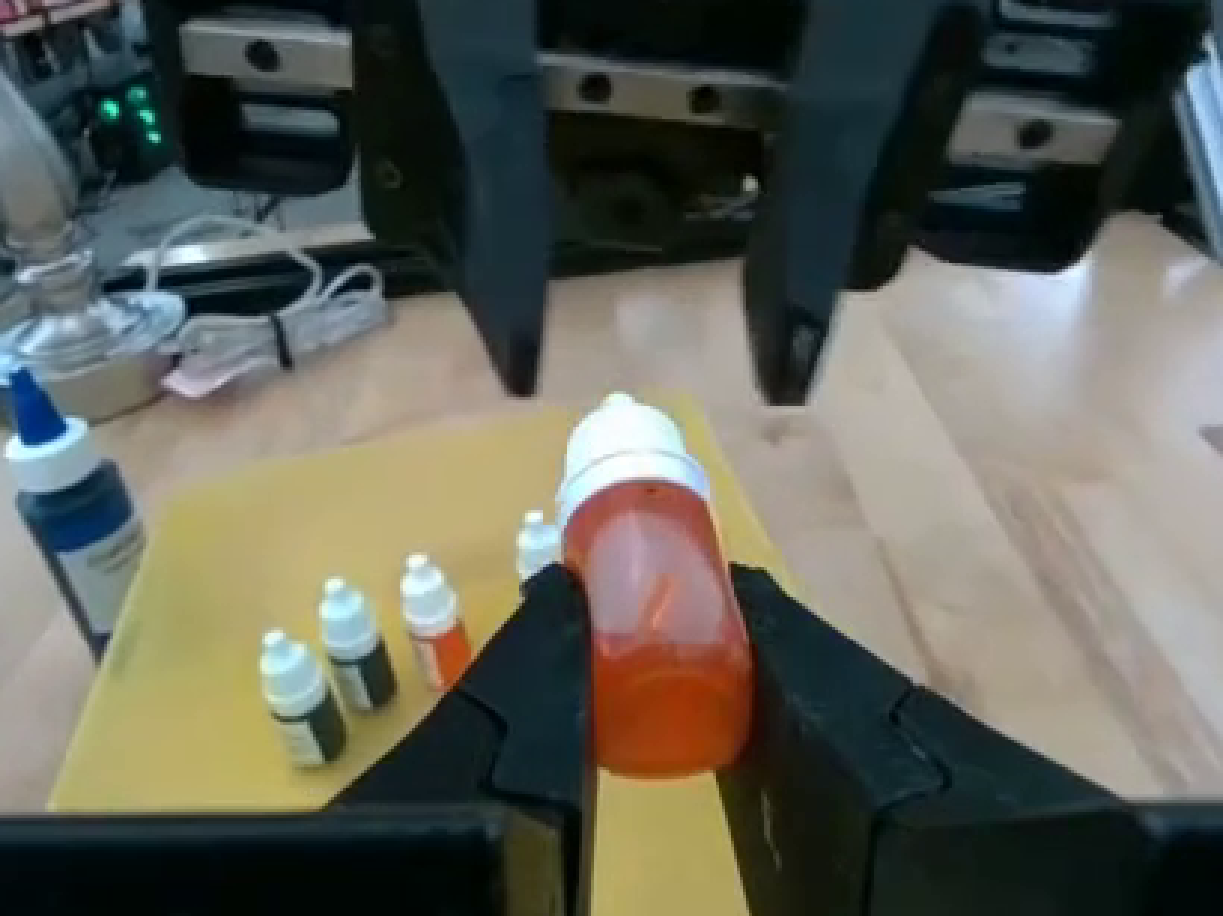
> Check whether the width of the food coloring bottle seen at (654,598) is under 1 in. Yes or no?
yes
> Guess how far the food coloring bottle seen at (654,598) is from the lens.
Its depth is about 9.3 cm.
